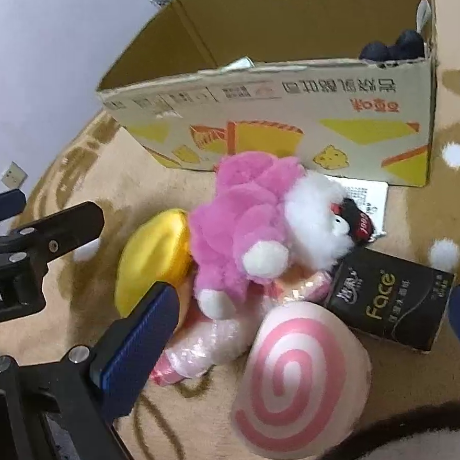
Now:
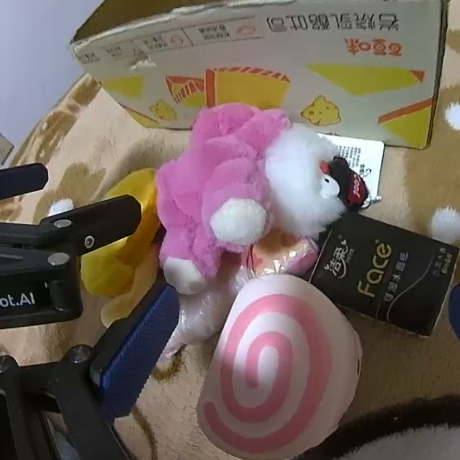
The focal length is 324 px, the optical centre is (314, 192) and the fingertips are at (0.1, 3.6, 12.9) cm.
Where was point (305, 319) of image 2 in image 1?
[322, 337]
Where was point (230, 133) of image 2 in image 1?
[252, 180]
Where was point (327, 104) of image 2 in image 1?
[336, 152]
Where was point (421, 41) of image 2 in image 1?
[415, 100]
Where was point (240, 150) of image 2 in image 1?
[263, 196]
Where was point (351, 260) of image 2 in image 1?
[360, 288]
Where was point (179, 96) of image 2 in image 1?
[201, 143]
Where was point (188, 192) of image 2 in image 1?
[219, 233]
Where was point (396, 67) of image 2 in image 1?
[395, 120]
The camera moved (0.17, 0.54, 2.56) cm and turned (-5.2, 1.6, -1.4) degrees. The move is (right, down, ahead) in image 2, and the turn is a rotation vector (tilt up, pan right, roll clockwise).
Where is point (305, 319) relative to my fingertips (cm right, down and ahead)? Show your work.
Match in image 1: (322, 337)
Lens distortion: too large to triangulate
Estimated depth: about 11.3 cm
Right of the camera: about -0.4 cm
Down from the camera: about 4.7 cm
Offset = (right, down, depth) - fingertips = (-0.4, 4.7, 11.3) - (0.1, 3.6, 12.9) = (-0.5, 1.1, -1.6) cm
Between the fingers? yes
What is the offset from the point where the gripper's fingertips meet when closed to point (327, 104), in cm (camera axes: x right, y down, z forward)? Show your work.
Match in image 1: (336, 152)
Lens distortion: too large to triangulate
Estimated depth: about 17.6 cm
Right of the camera = (x - centre x) * depth / focal length = (327 - 314) * 17.6 / 324 = 0.7 cm
Down from the camera = (y - centre y) * depth / focal length = (104 - 192) * 17.6 / 324 = -4.8 cm
Offset = (right, down, depth) - fingertips = (0.7, -4.8, 17.6) - (0.1, 3.6, 12.9) = (0.6, -8.4, 4.7) cm
Between the fingers? no
